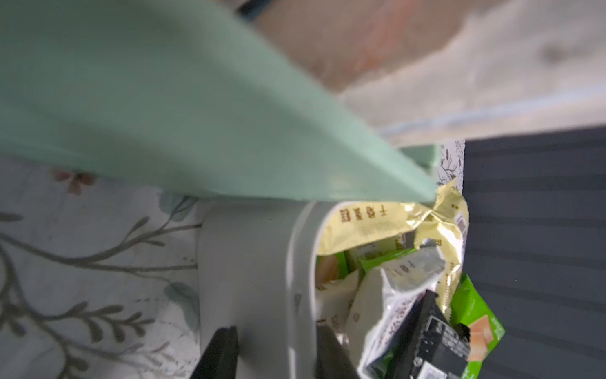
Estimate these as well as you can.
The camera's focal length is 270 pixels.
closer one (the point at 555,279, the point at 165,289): The point at 165,289
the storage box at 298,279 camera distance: 8 cm
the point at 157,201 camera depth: 10 cm
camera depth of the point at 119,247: 9 cm
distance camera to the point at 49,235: 7 cm
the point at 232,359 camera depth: 8 cm
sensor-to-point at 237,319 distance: 10 cm
